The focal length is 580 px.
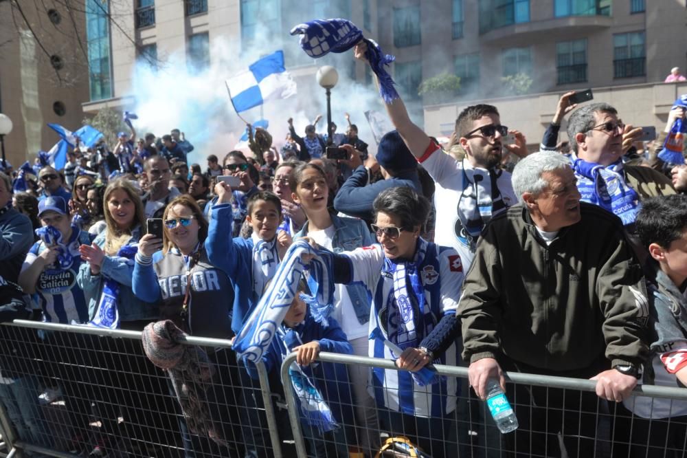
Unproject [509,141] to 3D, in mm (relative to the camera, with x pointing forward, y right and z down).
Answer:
(3641, 1039, -549)

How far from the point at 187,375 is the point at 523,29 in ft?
97.8

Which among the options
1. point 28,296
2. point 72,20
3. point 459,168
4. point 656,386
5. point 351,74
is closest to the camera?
point 656,386

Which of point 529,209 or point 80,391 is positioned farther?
point 80,391

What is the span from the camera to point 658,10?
26859 mm

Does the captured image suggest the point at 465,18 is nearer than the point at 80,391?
No

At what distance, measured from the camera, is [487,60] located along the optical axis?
30.8 metres

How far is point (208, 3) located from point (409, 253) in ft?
90.9

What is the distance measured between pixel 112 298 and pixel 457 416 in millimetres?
2354

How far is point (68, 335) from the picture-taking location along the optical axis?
3.60 metres

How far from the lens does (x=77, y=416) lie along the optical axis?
3.78 meters

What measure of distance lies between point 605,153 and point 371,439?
2.08 m

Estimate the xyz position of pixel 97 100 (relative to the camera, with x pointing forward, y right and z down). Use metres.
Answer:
(32.06, -13.55, -7.07)

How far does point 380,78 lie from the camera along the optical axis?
10.9 ft

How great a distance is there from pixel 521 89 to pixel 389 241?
27565 mm

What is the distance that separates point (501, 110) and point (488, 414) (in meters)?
22.9

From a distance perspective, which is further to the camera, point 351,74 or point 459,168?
point 351,74

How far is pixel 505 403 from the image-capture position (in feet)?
7.37

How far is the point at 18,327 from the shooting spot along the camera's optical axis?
380 centimetres

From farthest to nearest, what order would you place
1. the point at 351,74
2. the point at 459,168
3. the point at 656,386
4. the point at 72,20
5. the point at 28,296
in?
the point at 351,74 → the point at 72,20 → the point at 28,296 → the point at 459,168 → the point at 656,386

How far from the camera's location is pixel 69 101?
34.7 metres

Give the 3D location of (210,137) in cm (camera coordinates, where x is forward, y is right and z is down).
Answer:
(2648, -606, -418)

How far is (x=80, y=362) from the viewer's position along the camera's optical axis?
3701mm
